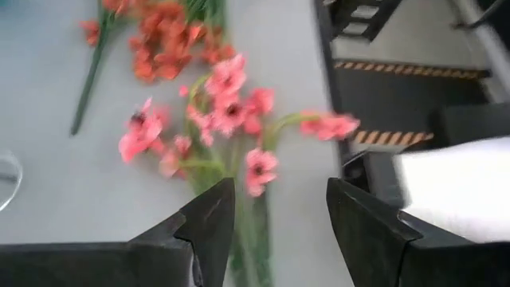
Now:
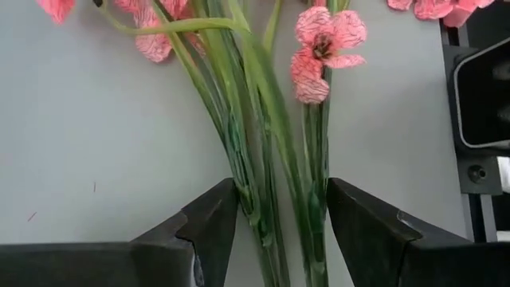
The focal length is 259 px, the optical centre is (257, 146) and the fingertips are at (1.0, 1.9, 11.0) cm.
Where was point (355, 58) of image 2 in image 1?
[273, 175]
